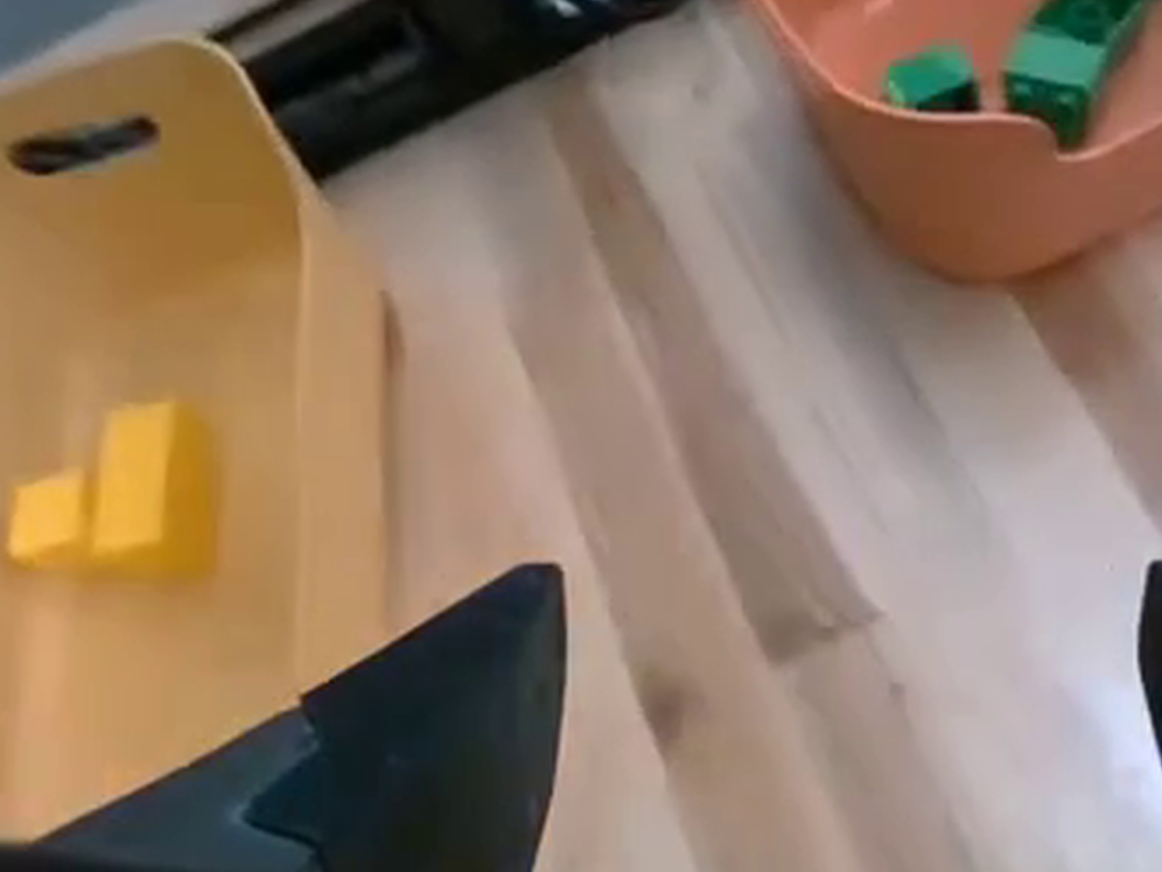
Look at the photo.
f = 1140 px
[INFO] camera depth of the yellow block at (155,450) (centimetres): 43.4
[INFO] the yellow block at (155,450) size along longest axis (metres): 0.065
